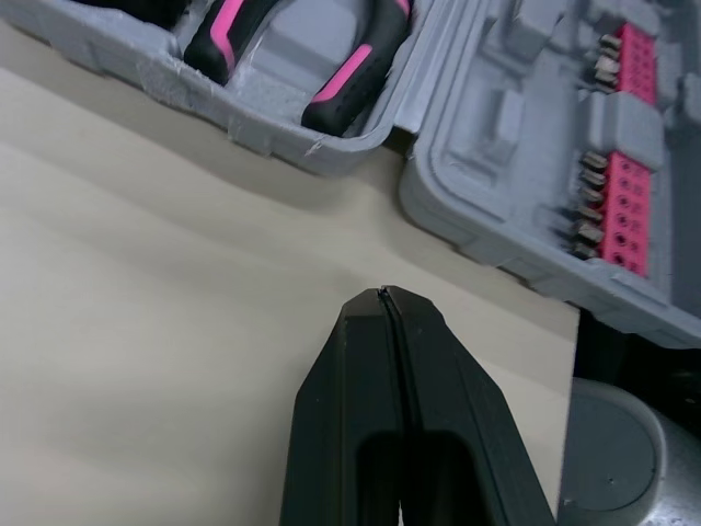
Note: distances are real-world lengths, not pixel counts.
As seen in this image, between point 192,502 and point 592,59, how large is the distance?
220mm

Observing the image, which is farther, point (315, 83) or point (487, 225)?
point (315, 83)

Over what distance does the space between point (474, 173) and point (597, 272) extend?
0.052 m

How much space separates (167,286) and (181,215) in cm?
2.0

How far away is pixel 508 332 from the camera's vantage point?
0.139m

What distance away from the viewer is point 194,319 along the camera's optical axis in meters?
0.114

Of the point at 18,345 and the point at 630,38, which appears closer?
the point at 18,345

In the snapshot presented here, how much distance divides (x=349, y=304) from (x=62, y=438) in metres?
0.073

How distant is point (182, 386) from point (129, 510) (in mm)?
28

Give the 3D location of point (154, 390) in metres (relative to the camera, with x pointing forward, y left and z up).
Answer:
(0.106, 0.047, -0.030)

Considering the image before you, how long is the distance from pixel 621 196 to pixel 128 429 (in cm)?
16.4

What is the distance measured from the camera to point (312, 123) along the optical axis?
12.5cm

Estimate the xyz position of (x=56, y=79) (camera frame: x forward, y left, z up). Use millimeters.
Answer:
(121, 81, 53)

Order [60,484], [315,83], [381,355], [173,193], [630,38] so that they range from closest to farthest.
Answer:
[381,355] < [60,484] < [173,193] < [315,83] < [630,38]

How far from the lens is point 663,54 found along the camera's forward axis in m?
0.195

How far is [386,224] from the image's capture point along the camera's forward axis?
0.452 feet

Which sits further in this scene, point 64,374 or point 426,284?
point 426,284

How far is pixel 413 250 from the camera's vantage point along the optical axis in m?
0.138

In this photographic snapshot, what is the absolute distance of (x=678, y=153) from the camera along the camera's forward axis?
182 mm

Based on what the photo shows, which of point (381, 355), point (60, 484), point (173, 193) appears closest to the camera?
point (381, 355)

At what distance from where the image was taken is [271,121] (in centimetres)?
11.3

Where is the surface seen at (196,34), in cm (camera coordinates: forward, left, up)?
(11.9, 4.1, 6.5)

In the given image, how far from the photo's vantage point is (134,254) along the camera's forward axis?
115mm
